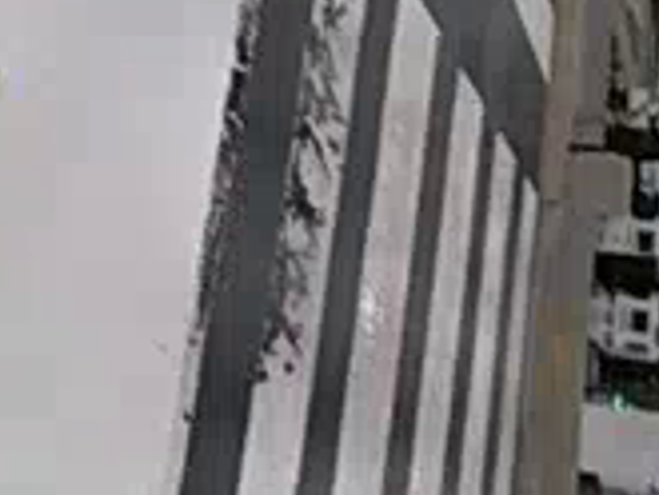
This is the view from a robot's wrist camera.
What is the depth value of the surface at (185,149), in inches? About 22.1 inches.
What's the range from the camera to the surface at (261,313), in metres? The surface at (261,313) sits about 2.442 metres away.
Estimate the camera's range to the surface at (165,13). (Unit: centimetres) 52.9 centimetres or so.
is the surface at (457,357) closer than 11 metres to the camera yes
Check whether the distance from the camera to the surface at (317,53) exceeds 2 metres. yes
